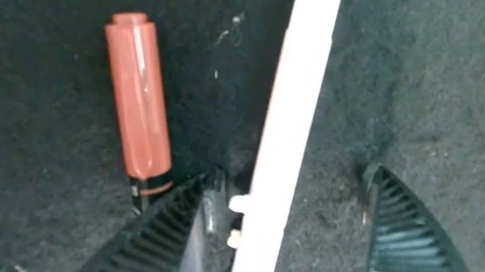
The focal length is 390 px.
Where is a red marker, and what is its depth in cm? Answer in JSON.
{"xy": [139, 105], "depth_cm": 10.6}
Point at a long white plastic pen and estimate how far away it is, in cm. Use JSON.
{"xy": [290, 83], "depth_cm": 10.9}
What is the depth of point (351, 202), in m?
0.131
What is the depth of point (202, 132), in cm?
11.9
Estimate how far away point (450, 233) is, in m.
0.140
